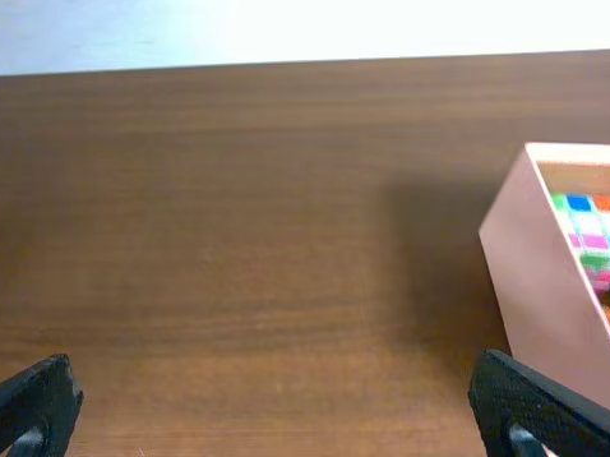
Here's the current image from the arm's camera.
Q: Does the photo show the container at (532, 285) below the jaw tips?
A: no
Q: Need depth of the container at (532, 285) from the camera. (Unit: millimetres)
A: ~283 millimeters
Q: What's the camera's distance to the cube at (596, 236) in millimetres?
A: ~298 millimeters
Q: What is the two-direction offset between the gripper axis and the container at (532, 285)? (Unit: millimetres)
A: 175 millimeters to the right, then 87 millimeters down
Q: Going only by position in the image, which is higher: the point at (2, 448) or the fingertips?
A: the fingertips
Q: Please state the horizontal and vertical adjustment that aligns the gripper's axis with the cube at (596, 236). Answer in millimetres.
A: 231 millimeters to the right, then 64 millimeters down
